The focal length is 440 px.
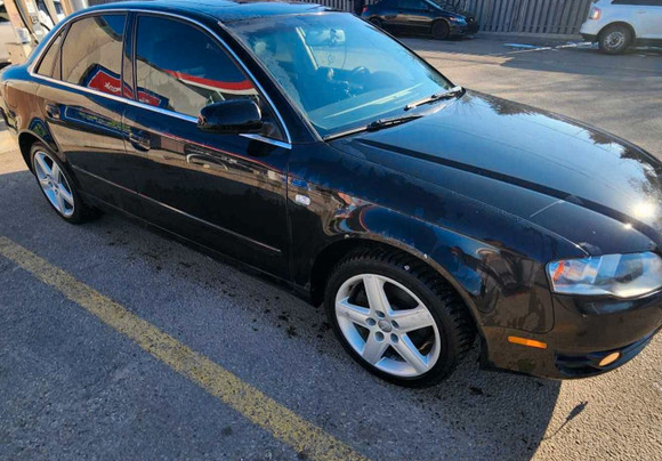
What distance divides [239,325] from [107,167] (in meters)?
1.51

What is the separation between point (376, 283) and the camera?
6.89 feet

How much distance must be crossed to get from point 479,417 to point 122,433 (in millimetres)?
1635

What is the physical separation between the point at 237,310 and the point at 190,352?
1.36 feet

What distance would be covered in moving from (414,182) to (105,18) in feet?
8.32

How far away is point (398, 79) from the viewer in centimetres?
284

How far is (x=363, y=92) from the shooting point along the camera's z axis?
257 cm

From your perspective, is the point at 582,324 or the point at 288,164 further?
the point at 288,164

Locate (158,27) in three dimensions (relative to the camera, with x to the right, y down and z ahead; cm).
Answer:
(-107, -125, 269)

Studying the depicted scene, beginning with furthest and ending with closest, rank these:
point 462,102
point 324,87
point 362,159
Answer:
point 462,102
point 324,87
point 362,159

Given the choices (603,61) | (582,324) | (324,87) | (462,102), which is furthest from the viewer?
(603,61)

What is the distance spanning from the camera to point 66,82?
10.6 feet

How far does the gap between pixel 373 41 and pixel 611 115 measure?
5104 mm

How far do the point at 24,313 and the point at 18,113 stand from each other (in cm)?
193

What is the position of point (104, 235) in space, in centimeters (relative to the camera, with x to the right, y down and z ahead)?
(-190, 4, 366)

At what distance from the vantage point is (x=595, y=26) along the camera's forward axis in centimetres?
1147

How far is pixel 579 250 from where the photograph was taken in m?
1.66

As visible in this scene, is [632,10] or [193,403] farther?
[632,10]

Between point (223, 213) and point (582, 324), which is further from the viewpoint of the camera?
point (223, 213)

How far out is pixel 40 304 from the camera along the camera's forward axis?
2.82m

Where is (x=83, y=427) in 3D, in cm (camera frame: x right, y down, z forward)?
(-113, 90, 201)

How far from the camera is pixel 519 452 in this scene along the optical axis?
6.31 feet

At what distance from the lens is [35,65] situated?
138 inches
